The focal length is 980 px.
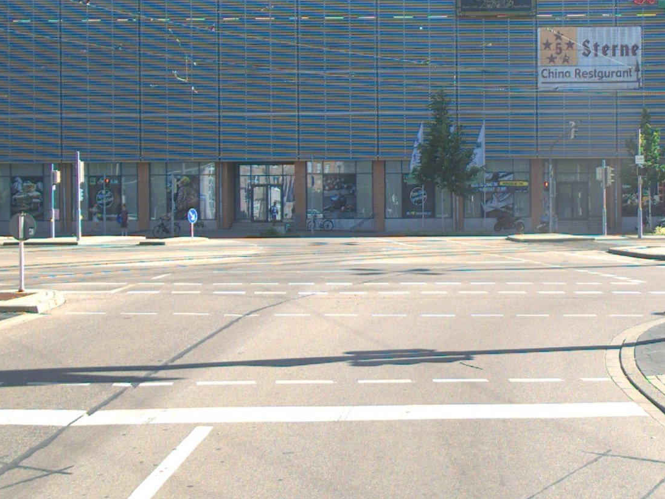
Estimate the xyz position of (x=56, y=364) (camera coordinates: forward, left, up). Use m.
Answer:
(9.68, 2.60, -1.03)

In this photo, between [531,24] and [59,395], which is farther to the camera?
[531,24]

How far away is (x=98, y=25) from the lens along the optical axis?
6797cm

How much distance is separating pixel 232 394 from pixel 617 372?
367 centimetres

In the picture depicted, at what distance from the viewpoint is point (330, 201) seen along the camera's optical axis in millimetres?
67301

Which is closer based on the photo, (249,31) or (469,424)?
(469,424)

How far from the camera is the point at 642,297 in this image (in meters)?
16.3

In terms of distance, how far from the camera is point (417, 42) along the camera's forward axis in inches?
2584

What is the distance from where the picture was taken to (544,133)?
64.8 m

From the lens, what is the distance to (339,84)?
6637cm

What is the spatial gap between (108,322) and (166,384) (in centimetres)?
449

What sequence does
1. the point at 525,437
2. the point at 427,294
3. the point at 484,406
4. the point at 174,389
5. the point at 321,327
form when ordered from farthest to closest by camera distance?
the point at 427,294 → the point at 321,327 → the point at 174,389 → the point at 484,406 → the point at 525,437

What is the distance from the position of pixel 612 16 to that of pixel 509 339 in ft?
189

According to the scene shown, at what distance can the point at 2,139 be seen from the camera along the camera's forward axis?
69.1m

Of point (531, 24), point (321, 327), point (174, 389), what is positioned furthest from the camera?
point (531, 24)

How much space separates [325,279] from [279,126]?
48328mm

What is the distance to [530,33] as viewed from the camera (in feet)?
212

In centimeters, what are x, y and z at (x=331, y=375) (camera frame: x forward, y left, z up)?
(903, 0, -110)

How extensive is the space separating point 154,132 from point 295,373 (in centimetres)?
6051

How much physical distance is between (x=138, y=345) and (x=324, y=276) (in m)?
9.57

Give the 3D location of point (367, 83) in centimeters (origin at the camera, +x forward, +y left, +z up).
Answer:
(6617, -237, 1069)

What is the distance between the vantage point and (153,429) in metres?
6.88
